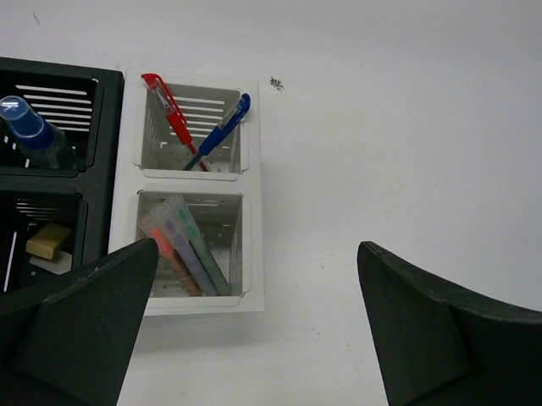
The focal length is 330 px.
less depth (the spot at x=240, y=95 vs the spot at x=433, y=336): The spot at x=433, y=336.
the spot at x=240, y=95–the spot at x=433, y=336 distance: 0.238 m.
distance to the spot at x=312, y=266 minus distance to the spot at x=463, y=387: 0.309 m.
